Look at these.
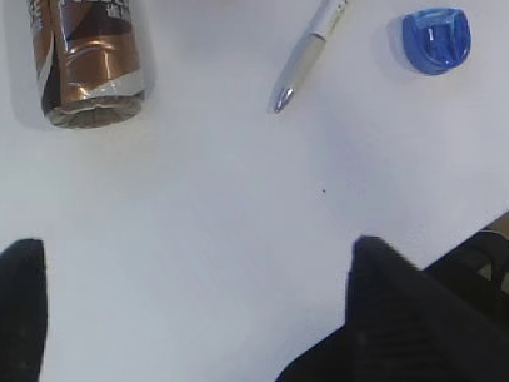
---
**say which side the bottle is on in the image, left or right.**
left

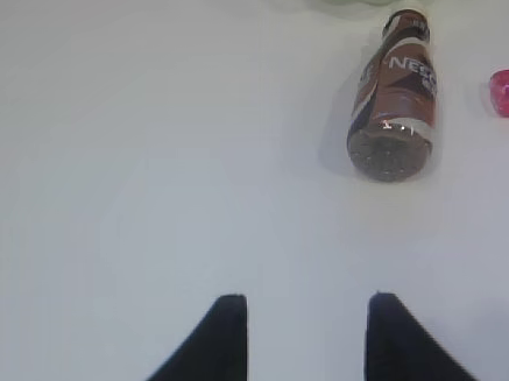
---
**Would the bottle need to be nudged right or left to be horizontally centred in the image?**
left

